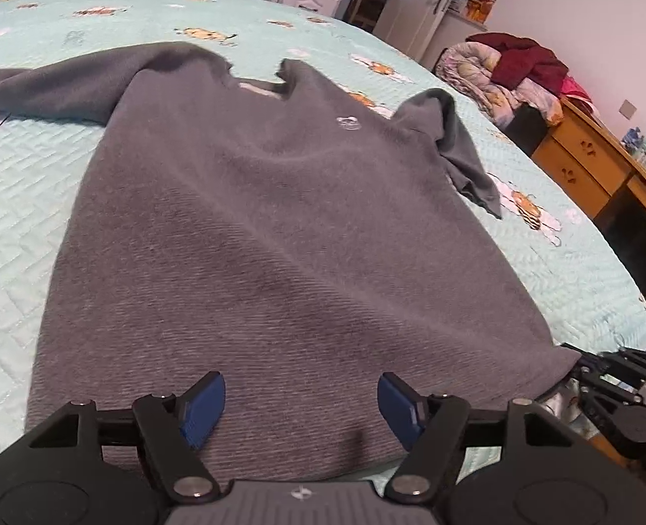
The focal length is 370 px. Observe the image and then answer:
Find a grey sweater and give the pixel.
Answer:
[267,229]

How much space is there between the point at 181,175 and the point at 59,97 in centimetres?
19.4

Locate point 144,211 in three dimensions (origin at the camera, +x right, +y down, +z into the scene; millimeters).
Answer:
(-107, -32, 203)

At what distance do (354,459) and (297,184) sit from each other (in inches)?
8.42

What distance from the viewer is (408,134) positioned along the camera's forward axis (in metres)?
0.418

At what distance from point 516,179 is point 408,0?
265.5 centimetres

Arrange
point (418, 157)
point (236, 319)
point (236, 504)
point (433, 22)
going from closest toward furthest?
1. point (236, 504)
2. point (236, 319)
3. point (418, 157)
4. point (433, 22)

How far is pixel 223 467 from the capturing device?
0.125 metres

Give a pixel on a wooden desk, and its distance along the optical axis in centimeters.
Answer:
(605, 170), 107.7 centimeters

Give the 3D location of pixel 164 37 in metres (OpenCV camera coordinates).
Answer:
(-0.283, -0.422, 0.542)

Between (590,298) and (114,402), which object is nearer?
(114,402)

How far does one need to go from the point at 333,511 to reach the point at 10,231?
0.829 ft

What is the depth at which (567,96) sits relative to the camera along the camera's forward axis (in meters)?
1.218

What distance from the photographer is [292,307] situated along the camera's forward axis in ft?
0.658

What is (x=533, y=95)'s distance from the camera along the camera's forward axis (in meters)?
1.249

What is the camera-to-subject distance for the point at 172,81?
1.081ft

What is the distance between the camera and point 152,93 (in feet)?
0.968

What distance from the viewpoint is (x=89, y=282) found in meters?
0.165

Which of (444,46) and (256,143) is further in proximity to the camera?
(444,46)
